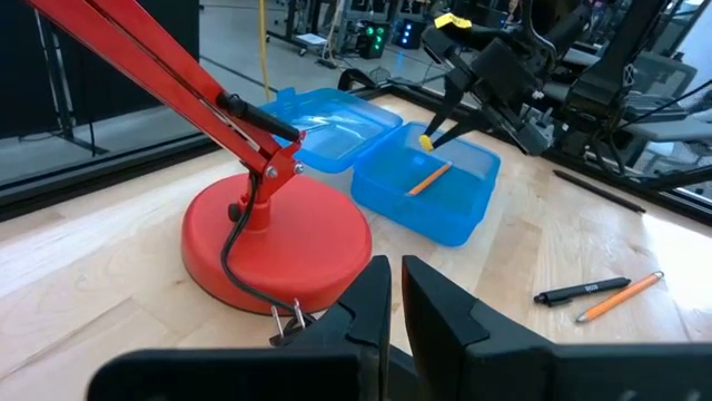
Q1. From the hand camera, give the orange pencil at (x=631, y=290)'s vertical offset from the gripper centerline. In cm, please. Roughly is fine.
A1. Down: 15 centimetres

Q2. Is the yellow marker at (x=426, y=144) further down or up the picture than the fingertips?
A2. Up

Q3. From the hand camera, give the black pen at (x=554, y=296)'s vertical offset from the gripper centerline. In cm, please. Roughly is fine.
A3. Down: 13 centimetres

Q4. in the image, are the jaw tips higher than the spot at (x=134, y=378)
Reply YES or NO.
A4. YES

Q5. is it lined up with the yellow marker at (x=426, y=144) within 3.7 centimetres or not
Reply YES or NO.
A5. NO

